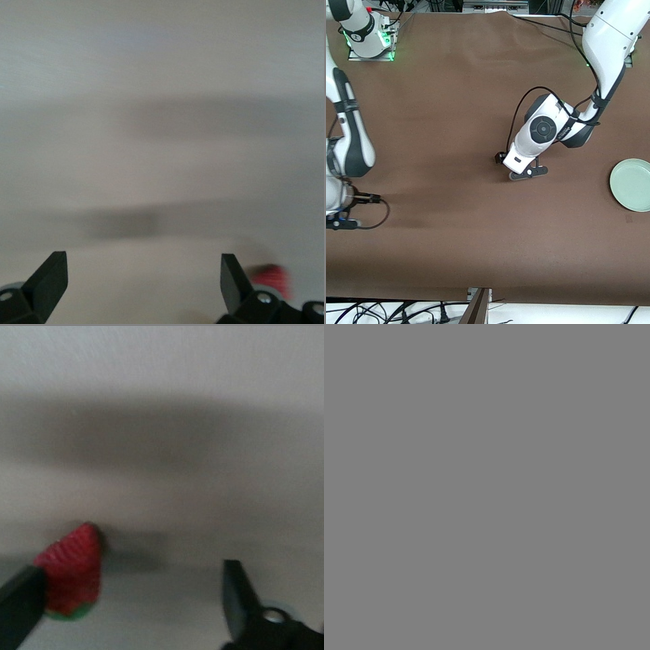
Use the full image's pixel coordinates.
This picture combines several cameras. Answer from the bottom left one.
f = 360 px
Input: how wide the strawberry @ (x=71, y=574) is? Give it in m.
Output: 0.023m
